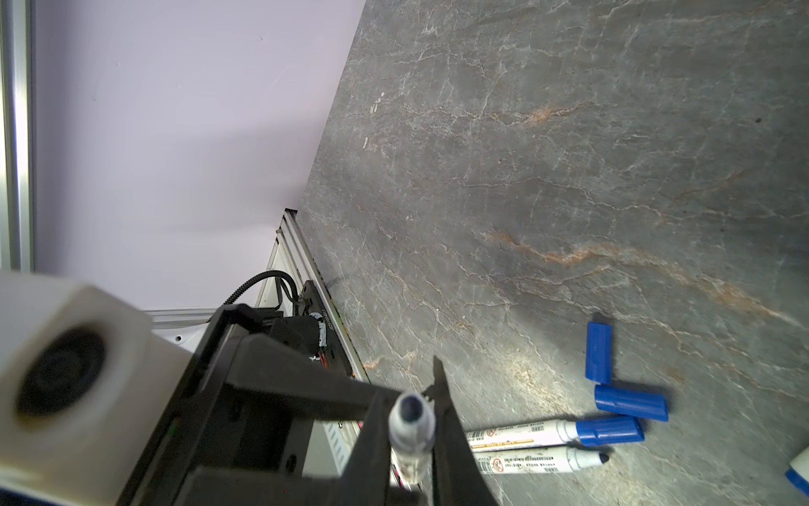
How far apart are the fingertips and the capped pen at pixel (611, 431) (inches)? Reply in plain English.
Around 6.2 inches to the capped pen at pixel (611, 431).
How far apart are the fingertips and the bare-tipped pen at pixel (538, 460) (inches)? Reply in plain English.
Around 6.6 inches to the bare-tipped pen at pixel (538, 460).
How far apart are the fingertips and the uncapped pen at pixel (411, 423) (inches)? Reply in plain English.
Around 1.1 inches to the uncapped pen at pixel (411, 423).
